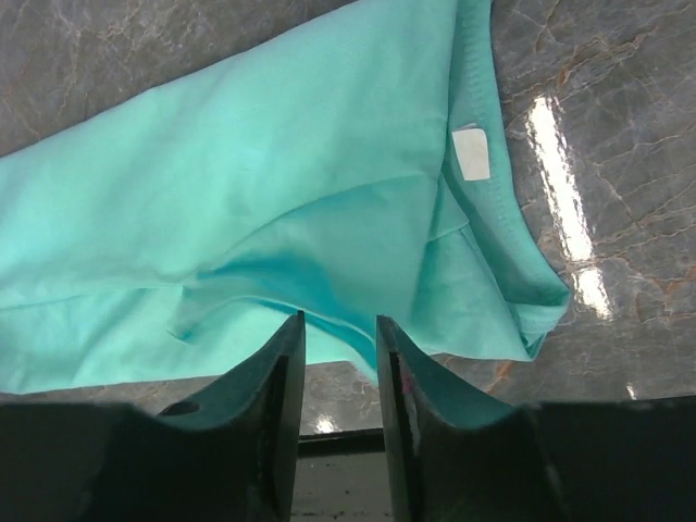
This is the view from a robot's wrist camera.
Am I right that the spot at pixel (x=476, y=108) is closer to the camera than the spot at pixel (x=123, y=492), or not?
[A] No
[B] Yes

[A] No

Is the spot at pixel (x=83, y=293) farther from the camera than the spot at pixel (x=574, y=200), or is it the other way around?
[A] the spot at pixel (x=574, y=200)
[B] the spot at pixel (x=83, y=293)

[B] the spot at pixel (x=83, y=293)

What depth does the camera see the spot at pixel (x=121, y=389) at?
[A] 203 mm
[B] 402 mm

[B] 402 mm

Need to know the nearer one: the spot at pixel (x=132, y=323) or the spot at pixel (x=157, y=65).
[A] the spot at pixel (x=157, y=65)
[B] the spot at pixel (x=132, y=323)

[A] the spot at pixel (x=157, y=65)

